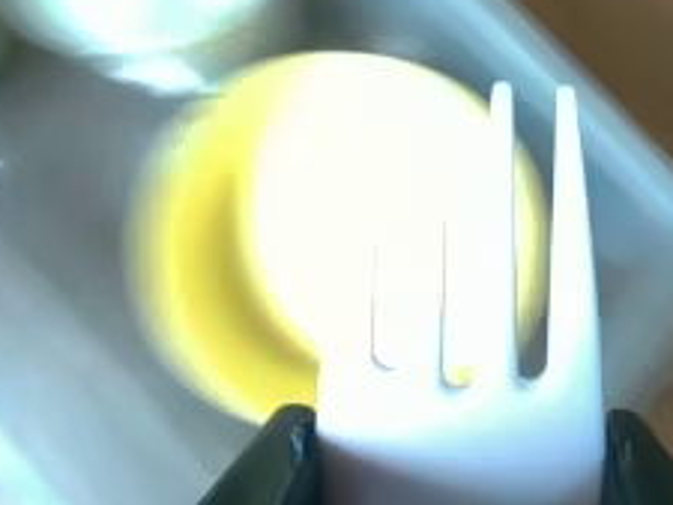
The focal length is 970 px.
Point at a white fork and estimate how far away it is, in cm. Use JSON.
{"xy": [462, 464], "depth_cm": 8.9}
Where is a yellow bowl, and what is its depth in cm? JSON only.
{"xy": [261, 168], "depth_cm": 32.9}
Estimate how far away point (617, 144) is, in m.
0.38
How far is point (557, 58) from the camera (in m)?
0.38
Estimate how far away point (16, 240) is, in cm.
36.5
